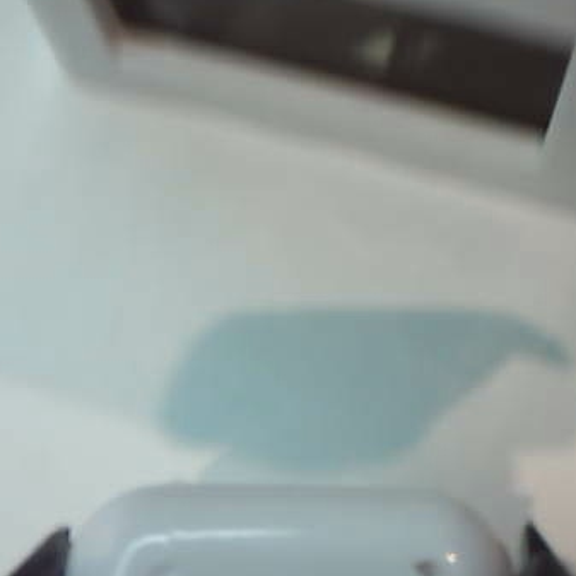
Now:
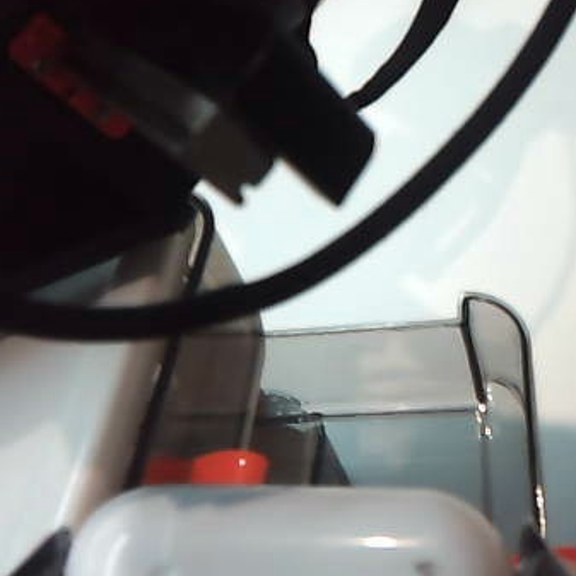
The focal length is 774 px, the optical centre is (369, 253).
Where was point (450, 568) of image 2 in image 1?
moved
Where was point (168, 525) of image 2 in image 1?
moved
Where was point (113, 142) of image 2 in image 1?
out of view
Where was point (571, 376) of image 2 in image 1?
out of view
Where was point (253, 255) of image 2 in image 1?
out of view
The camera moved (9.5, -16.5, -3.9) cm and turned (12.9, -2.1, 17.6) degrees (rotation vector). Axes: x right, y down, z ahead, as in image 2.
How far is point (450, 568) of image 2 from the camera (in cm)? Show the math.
Same point in image 1: it moved, so can't triangulate
Estimated depth ≈ 8.5 cm
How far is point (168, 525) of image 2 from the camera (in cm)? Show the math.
Same point in image 1: it moved, so can't triangulate
Estimated depth ≈ 8.9 cm
